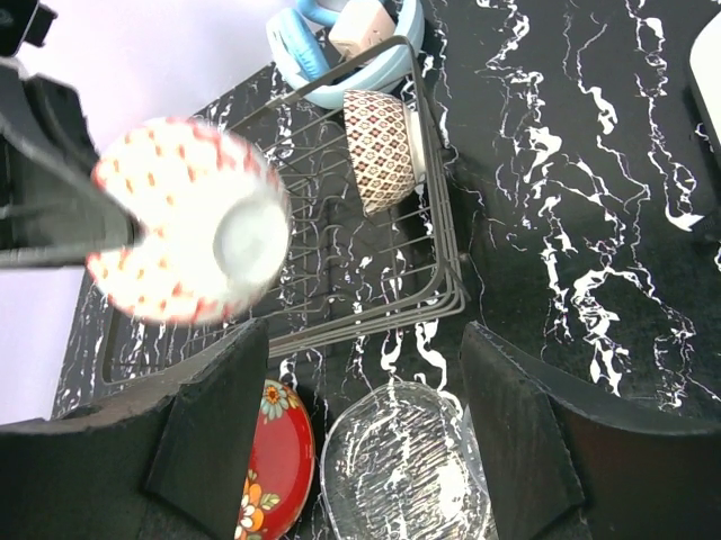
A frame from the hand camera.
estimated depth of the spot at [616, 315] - 32.1 centimetres
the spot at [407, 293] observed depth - 42.8 centimetres
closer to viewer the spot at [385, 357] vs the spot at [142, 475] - the spot at [142, 475]
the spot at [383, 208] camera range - 39.8 centimetres
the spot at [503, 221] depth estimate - 39.6 centimetres
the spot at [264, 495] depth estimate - 43.6 centimetres
